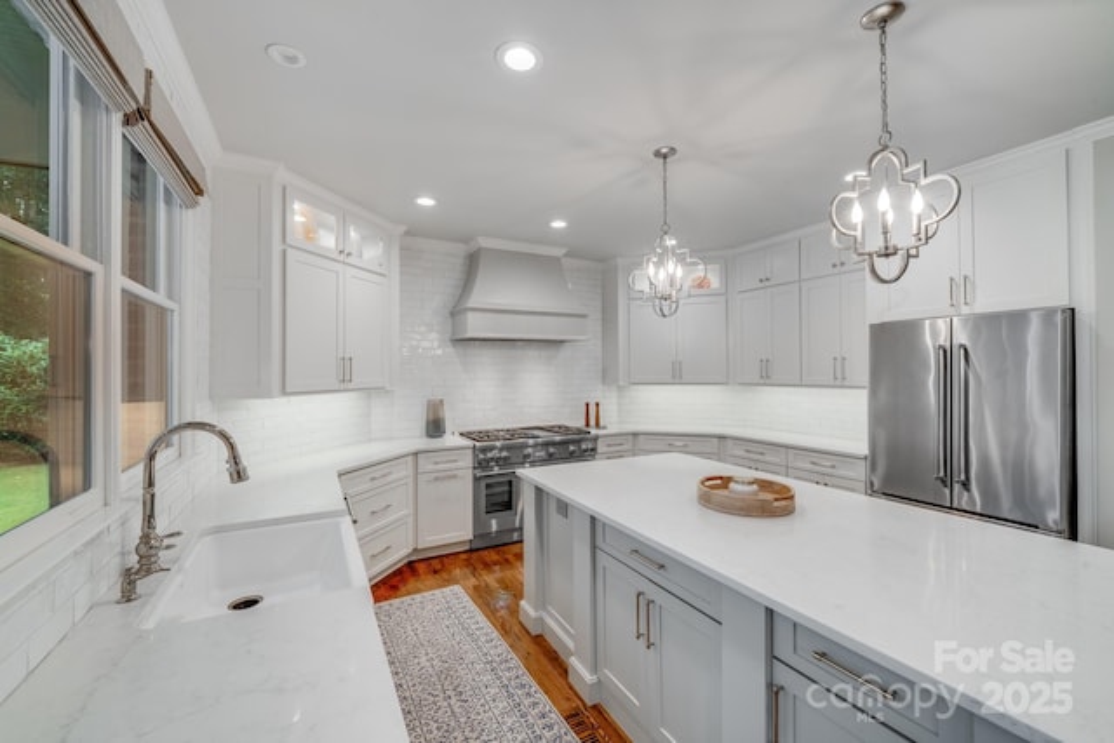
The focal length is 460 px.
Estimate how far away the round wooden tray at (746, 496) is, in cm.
172.7
